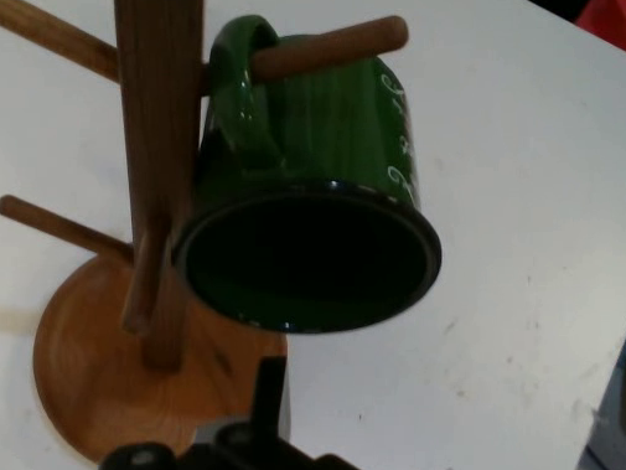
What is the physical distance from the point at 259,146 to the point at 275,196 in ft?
0.051

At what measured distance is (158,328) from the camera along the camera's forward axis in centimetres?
38.4

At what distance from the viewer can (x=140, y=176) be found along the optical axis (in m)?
0.256

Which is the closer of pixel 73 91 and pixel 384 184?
pixel 384 184

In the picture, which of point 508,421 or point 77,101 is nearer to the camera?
point 508,421

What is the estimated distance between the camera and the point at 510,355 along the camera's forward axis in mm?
503

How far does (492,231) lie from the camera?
54.8 cm

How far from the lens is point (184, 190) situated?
26.4 cm

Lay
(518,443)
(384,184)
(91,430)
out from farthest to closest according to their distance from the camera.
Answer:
(518,443)
(91,430)
(384,184)

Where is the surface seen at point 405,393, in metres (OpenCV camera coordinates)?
(0.060, 0.102, 0.480)

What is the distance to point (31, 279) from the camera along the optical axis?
18.87 inches

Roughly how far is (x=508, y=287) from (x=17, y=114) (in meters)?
0.366

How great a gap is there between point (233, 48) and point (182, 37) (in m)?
0.026

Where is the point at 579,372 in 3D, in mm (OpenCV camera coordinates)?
(179, 93, 505)

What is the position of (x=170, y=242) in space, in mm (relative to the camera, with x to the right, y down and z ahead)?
(-54, 3, 284)

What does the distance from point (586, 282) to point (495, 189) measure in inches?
3.71

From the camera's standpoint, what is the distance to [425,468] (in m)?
0.459

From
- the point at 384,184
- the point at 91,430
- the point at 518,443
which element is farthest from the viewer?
the point at 518,443

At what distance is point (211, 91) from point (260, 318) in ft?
0.315

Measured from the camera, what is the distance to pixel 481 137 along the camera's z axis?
0.587 metres

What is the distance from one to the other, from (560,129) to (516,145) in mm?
44

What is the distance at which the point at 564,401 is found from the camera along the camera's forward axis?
494 mm
